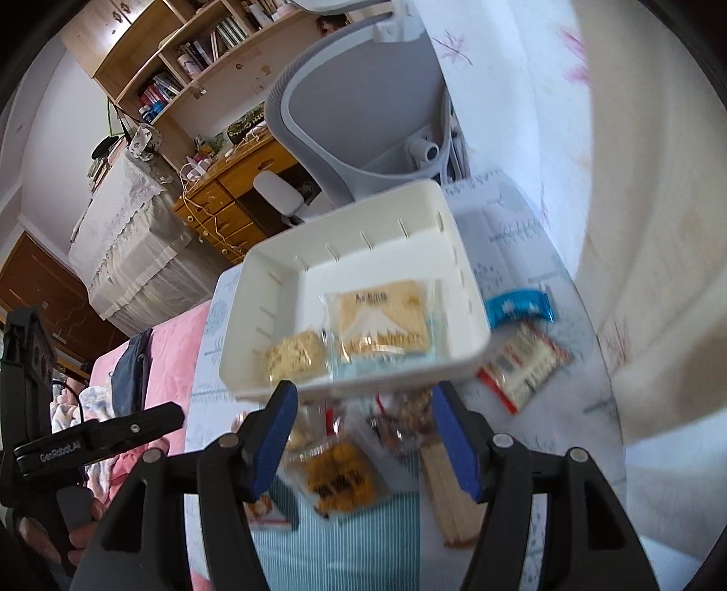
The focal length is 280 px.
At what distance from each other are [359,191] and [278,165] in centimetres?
67.6

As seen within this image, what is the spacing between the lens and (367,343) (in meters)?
0.30

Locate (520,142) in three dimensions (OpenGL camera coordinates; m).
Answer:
(0.223, 0.247, -0.299)

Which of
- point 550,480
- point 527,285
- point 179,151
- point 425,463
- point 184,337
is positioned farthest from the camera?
point 179,151

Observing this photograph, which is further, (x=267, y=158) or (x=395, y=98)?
(x=267, y=158)

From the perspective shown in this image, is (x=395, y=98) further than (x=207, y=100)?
No

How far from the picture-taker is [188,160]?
115.1cm

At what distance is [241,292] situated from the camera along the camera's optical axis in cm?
38.3

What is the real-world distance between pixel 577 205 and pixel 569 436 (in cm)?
22.3

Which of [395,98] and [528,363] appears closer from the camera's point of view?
[528,363]

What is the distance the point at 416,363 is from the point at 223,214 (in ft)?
4.19

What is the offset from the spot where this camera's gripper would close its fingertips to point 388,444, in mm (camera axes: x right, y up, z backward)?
(22, -91, -120)

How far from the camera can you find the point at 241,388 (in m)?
0.33

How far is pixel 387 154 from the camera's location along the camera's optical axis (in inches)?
21.37

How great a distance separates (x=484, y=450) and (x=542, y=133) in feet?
1.00

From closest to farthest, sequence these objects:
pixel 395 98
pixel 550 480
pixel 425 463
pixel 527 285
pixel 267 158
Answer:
pixel 550 480, pixel 425 463, pixel 527 285, pixel 395 98, pixel 267 158

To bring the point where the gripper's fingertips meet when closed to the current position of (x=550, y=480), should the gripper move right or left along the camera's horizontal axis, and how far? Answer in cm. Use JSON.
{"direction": "right", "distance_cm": 5.7}

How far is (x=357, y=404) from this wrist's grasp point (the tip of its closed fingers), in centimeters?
19.7

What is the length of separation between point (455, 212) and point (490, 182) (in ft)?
0.31

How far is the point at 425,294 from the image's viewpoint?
0.34 metres

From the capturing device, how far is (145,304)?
1478 millimetres

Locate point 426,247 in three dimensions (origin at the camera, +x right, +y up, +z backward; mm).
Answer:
(87, 93, -381)

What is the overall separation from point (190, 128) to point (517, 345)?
1.88 meters

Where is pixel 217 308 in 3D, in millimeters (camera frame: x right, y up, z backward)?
(-318, 11, -539)

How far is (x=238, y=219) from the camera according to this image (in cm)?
121.5

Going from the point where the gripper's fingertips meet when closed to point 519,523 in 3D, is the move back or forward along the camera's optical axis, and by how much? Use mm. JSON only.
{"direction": "back", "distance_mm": 85}

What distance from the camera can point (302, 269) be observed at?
0.46 m
